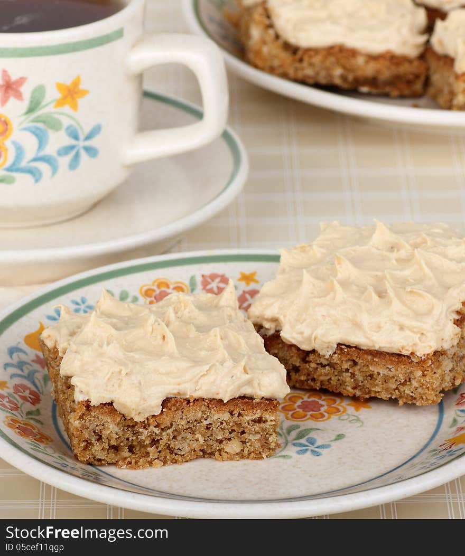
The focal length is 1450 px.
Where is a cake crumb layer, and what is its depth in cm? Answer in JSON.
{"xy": [164, 427], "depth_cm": 39.8}
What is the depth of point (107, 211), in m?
0.51
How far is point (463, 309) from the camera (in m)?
0.43
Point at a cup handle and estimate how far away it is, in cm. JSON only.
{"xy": [208, 85], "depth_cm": 48.1}
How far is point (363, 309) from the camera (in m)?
0.42
